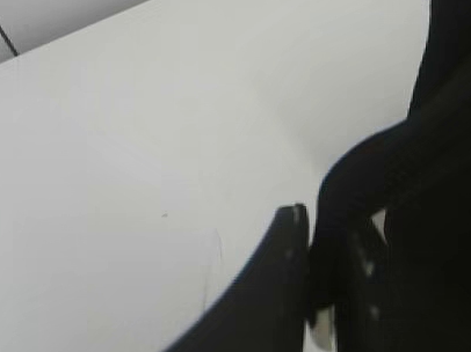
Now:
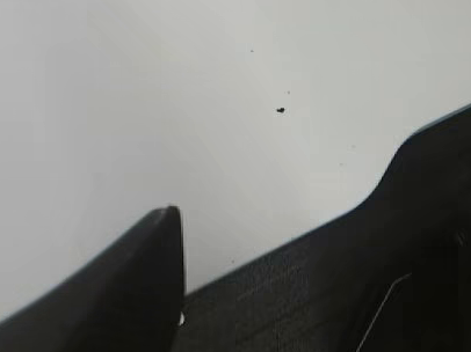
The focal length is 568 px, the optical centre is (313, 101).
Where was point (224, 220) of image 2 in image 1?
out of view
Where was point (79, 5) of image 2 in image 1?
out of view
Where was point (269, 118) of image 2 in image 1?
out of view
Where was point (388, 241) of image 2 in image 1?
out of view
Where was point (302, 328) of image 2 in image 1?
out of view
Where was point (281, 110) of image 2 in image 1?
out of view
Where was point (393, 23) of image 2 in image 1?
out of view
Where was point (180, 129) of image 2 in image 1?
out of view
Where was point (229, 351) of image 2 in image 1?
out of view
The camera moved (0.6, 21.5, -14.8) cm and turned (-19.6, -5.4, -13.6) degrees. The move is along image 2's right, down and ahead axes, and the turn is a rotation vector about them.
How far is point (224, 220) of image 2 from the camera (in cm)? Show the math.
In image 1: out of view, so can't triangulate
Depth by eye ≈ 33.3 cm
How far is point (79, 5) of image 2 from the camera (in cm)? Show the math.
In image 1: out of view, so can't triangulate
Depth by eye ≈ 37.7 cm
